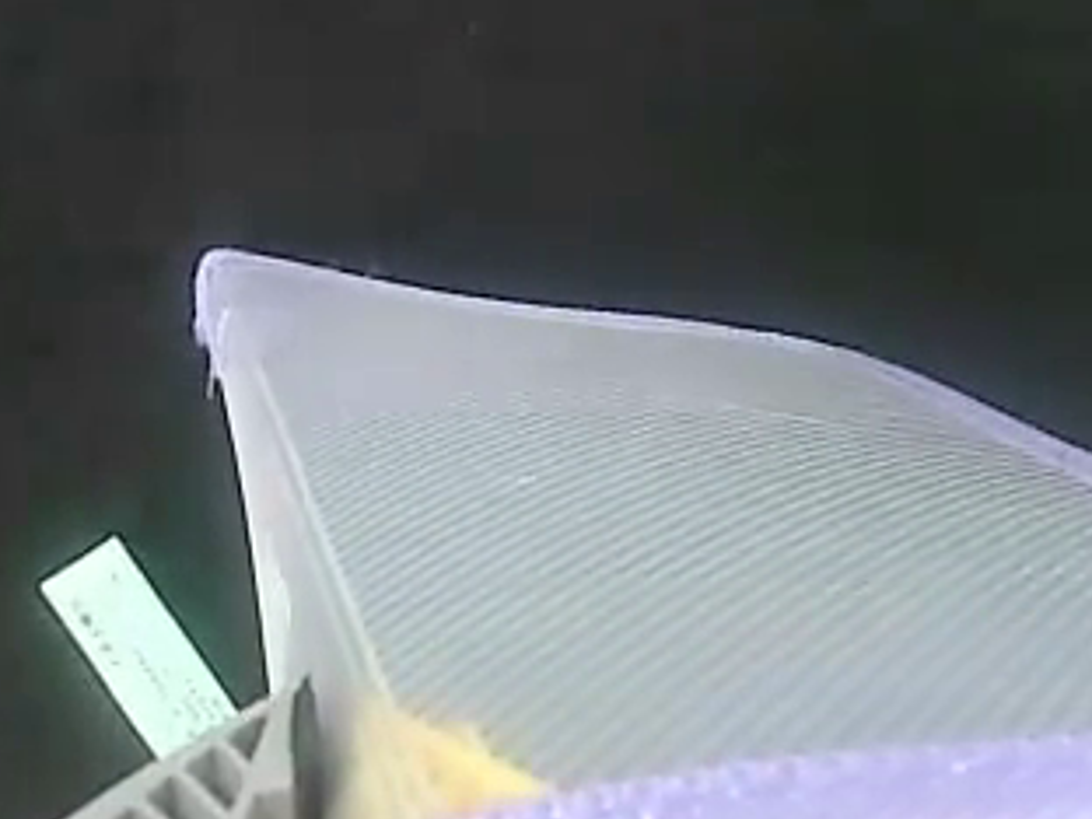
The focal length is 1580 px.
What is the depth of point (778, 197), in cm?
33.2
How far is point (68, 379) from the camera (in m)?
0.302
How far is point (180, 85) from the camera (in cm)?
31.1
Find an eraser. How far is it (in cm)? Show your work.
Location: (138, 645)
Opposite edges: (95, 677), (176, 621)
Size in the image = sqrt((176 - 95)**2 + (677 - 621)**2) = 98 px
Actual size ~ 1.8 cm
Depth = focal length * actual size / size in the image = 1580 * 1.8 / 98 = 29.0 cm
